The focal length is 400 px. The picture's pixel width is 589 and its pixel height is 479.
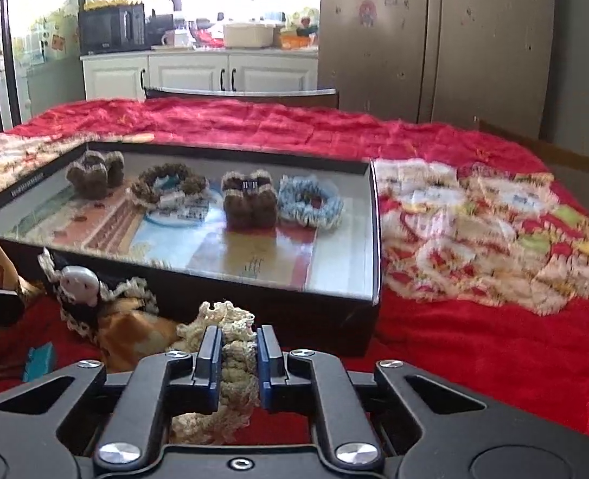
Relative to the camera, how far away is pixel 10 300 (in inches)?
6.44

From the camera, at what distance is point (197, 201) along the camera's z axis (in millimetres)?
357

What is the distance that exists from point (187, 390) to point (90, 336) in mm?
154

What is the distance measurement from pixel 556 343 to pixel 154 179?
366 millimetres

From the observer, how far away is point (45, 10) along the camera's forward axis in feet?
5.527

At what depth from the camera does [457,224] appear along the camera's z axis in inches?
13.98

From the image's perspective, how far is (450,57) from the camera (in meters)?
1.301

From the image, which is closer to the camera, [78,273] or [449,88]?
[78,273]

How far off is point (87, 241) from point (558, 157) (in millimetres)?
866

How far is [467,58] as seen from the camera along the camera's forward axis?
50.70 inches

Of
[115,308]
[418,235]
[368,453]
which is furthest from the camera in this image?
[418,235]

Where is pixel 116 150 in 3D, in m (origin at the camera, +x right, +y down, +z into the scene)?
(-0.197, -0.101, 0.416)

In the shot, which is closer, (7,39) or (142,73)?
(7,39)

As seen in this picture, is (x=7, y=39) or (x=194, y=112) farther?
(x=7, y=39)

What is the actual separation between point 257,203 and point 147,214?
0.101m

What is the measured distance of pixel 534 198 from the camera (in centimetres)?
43.5

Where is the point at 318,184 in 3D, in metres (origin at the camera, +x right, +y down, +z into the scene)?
(0.022, -0.050, 0.369)

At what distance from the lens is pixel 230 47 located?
184.2cm

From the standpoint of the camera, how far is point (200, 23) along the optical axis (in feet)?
6.582

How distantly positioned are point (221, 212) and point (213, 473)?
303mm

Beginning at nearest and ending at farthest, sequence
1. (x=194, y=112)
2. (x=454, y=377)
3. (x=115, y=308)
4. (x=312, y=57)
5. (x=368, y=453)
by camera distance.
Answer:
(x=368, y=453) → (x=115, y=308) → (x=454, y=377) → (x=194, y=112) → (x=312, y=57)

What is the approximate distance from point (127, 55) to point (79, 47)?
39.0 centimetres

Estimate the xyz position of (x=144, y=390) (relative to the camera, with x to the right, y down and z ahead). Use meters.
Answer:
(-0.029, 0.030, 0.072)
